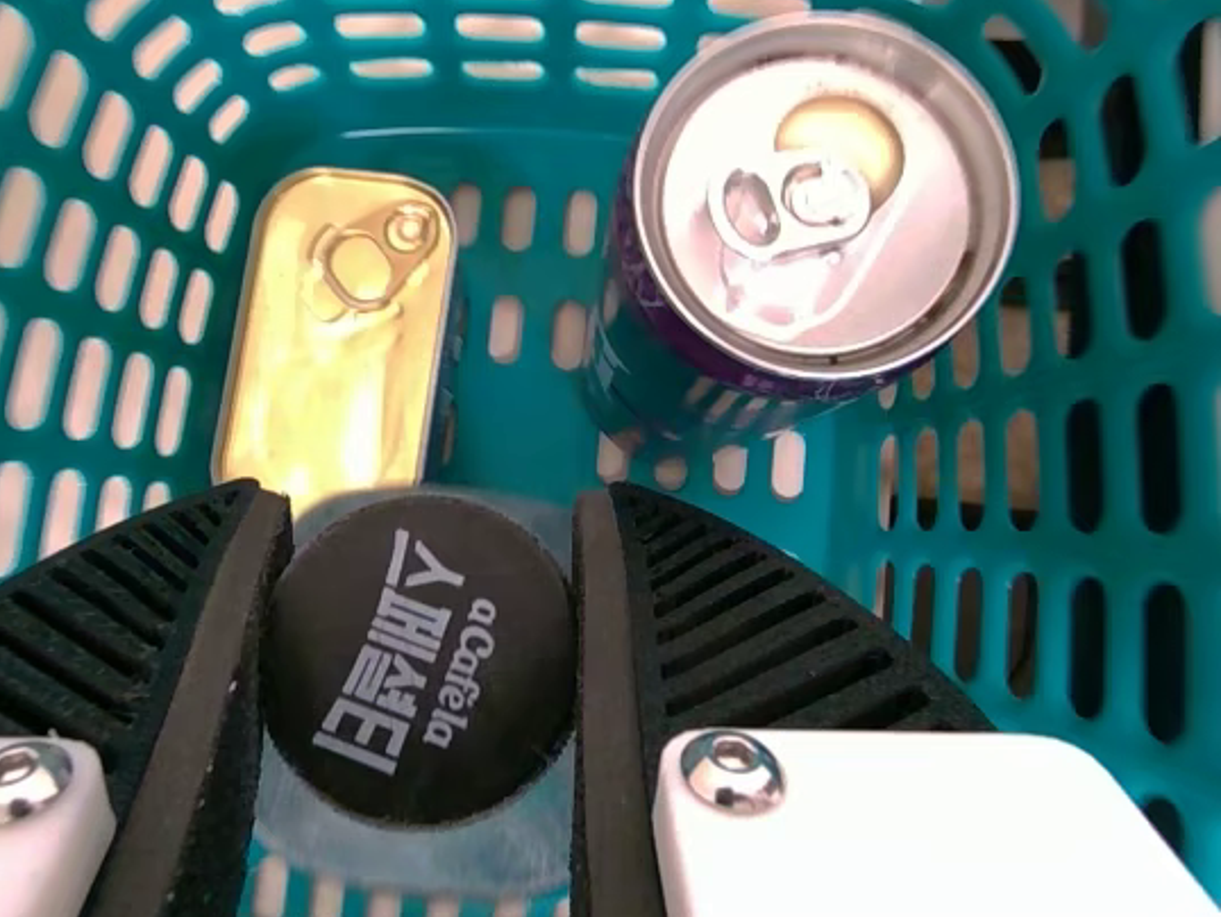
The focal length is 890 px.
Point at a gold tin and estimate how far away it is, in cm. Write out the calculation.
Position in the image: (346, 348)
Opposite edges: (324, 498), (376, 175)
Size in pixels = √((376 - 324)² + (498 - 175)²) = 327 px
True size ≈ 8.9 cm
Depth = focal length · true size / size in pixels = 890 · 8.9 / 327 = 24.2 cm
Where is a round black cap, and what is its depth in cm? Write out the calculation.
Position in the image: (420, 632)
Opposite edges: (418, 495), (418, 825)
Size in pixels = 825 - 495 = 330 px
True size ≈ 3.7 cm
Depth = focal length · true size / size in pixels = 890 · 3.7 / 330 = 10.0 cm
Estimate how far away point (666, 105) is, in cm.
13.2
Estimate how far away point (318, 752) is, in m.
0.099
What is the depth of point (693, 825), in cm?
6.2
